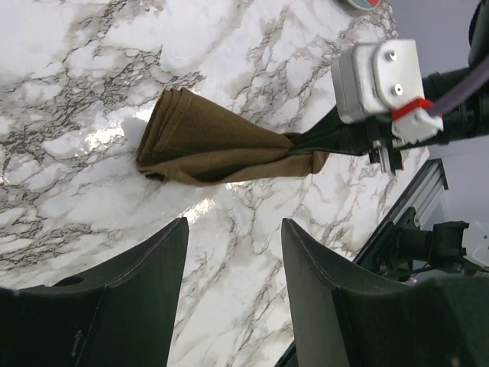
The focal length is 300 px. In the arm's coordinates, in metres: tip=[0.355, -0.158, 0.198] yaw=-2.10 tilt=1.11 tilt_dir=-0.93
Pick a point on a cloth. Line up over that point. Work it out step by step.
Cloth: at (195, 143)
Going straight down, the gripper lands at: (125, 220)
Error right in the picture ≈ 0.054 m
Error up in the picture ≈ 0.077 m
Picture right, in the arm's axes = (cos(yaw), sin(yaw)) = (cos(-2.10), sin(-2.10)) = (-0.505, -0.863)
Picture up, in the arm's axes = (-sin(yaw), cos(yaw)) = (0.863, -0.505)
Move = error right × picture right + error up × picture up = 0.054 × (-0.505, -0.863) + 0.077 × (0.863, -0.505) = (0.039, -0.085) m
Goal = tip + move = (0.355, -0.158) + (0.039, -0.085) = (0.394, -0.243) m
Length of the move = √(0.039² + (-0.085)²) = 0.094 m
Lined up to begin with (within 0.02 m)? 0.094 ≥ 0.02, so no
